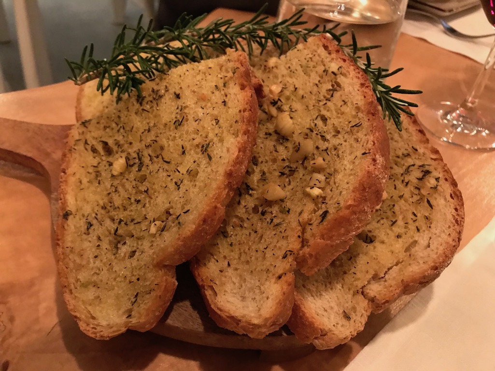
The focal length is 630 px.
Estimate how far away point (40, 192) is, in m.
0.326
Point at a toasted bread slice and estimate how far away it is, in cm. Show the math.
Position in the image: (297, 187)
Edges: (237, 330), (346, 58)
Size in pixels = √((346 - 237)² + (330 - 58)²) = 293 px
Actual size ≈ 13.0 cm
Depth = focal length · actual size / size in pixels = 630 · 13.0 / 293 = 28.0 cm
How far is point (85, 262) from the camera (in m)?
0.267
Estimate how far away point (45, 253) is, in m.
0.300
